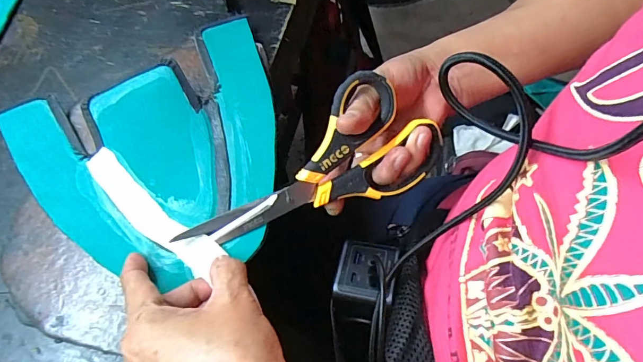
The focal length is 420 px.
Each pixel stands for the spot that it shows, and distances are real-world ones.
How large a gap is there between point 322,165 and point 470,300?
0.420ft

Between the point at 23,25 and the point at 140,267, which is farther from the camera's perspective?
the point at 23,25

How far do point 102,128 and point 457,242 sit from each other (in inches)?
10.94

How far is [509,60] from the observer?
33.7cm

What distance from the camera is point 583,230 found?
17.3 cm

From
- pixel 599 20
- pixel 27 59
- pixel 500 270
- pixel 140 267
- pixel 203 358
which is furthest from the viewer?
pixel 27 59

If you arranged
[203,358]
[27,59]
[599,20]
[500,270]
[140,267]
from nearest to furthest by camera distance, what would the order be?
1. [203,358]
2. [500,270]
3. [140,267]
4. [599,20]
5. [27,59]

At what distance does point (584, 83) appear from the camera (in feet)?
0.66

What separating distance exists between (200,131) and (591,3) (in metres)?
0.32

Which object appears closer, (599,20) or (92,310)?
(92,310)

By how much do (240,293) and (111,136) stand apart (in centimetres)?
18.2

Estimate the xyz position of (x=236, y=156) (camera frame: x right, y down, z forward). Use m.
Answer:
(-0.067, -0.019, 0.323)

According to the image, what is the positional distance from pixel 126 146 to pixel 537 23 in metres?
0.34

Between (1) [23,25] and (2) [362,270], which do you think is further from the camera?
(1) [23,25]

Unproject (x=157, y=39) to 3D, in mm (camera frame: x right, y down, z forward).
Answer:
(-166, -143, 417)

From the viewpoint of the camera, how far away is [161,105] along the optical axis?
1.088 ft

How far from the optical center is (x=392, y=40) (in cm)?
138.9

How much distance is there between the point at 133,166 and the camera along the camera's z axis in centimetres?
31.6

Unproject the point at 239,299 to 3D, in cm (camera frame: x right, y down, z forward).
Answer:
(-4.4, 6.3, 22.0)

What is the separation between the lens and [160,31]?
42.2cm

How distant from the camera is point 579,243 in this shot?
172 mm

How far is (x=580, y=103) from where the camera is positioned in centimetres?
19.6

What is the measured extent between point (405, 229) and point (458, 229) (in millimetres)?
102
